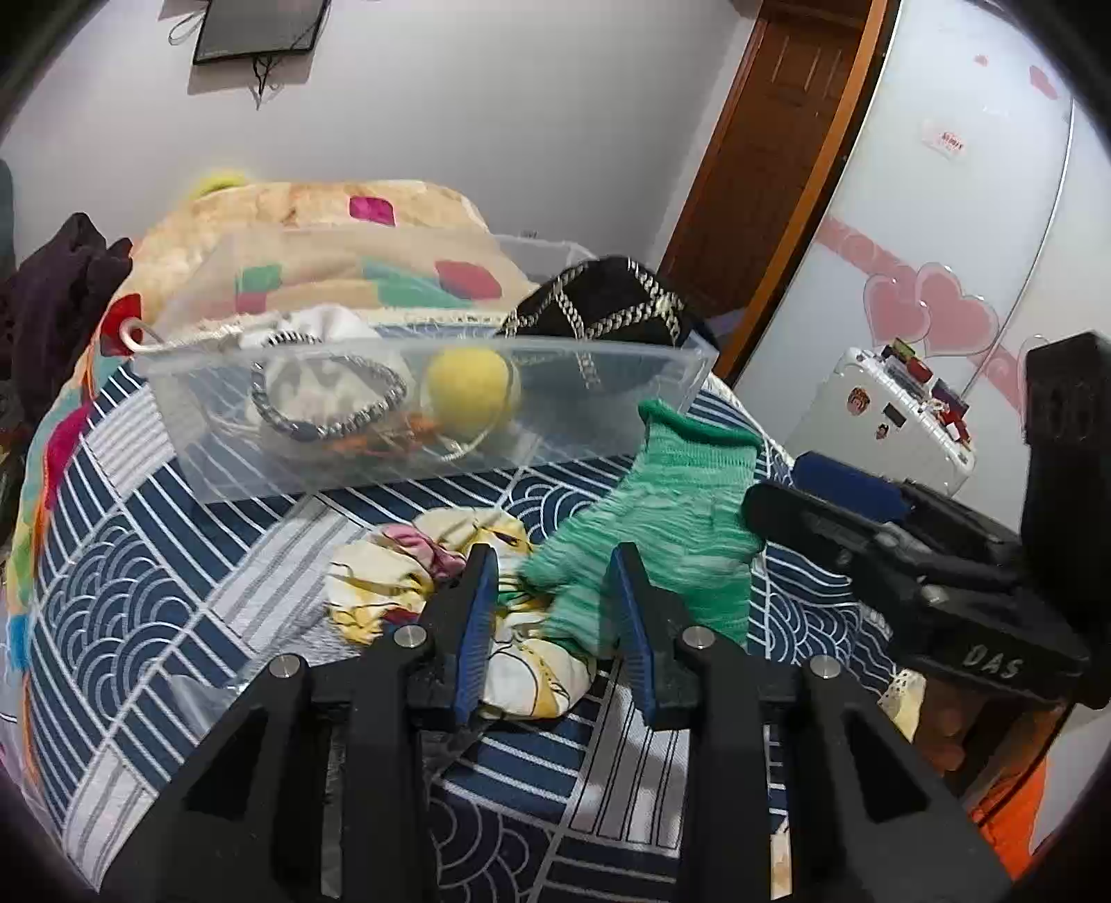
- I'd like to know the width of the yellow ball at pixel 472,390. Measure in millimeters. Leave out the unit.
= 34
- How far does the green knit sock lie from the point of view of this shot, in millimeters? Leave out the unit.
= 147
